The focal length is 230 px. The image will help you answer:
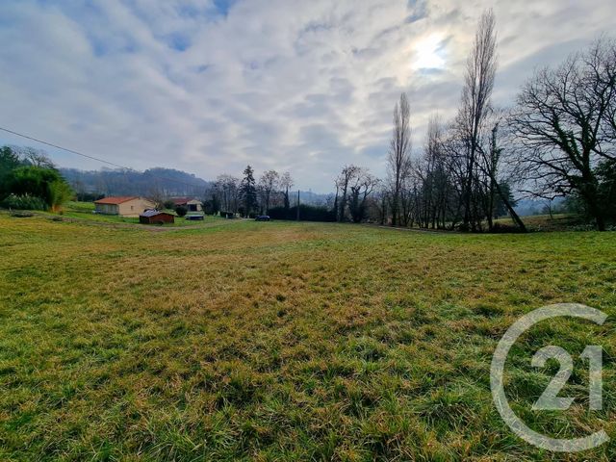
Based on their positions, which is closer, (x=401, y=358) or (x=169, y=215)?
(x=401, y=358)

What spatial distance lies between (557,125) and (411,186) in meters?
18.1

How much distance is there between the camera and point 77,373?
255 centimetres

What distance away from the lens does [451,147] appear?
2178 centimetres

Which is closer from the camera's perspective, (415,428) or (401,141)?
(415,428)

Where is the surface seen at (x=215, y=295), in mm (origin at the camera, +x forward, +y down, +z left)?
(4629, 1261, 1830)

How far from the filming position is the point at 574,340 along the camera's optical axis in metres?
2.40

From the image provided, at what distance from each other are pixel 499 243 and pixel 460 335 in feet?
23.6

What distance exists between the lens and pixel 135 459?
166 cm

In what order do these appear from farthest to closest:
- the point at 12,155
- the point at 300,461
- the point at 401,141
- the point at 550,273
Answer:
the point at 12,155, the point at 401,141, the point at 550,273, the point at 300,461

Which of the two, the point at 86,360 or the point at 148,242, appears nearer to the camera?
the point at 86,360

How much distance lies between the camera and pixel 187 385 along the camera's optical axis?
2318 millimetres

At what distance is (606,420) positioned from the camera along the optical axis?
1614 millimetres

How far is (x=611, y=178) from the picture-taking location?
13.4 m

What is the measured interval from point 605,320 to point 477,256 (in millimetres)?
3534

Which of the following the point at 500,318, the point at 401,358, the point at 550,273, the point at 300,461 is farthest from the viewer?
the point at 550,273

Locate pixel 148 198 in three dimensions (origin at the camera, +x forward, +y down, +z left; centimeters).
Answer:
(5253, -721, 3563)

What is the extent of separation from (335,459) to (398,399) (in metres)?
0.71

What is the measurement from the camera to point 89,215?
32906 mm

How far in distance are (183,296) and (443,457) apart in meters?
4.51

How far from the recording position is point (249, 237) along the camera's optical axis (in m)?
17.5

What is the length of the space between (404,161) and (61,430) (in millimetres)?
33910

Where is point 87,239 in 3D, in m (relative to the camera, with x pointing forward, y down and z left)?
(14.27, 0.50, 13.42)
